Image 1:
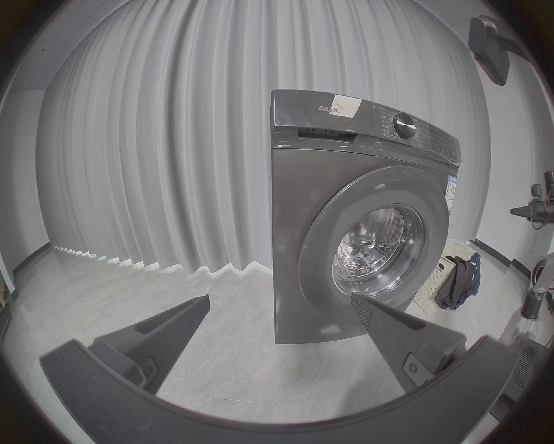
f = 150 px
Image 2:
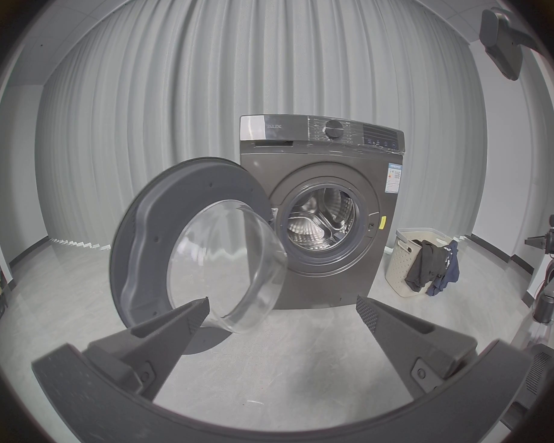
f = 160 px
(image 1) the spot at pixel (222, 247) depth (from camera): 97.5 cm
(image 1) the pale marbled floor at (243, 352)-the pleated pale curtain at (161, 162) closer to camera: The pale marbled floor
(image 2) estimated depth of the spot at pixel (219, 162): 28.0 cm
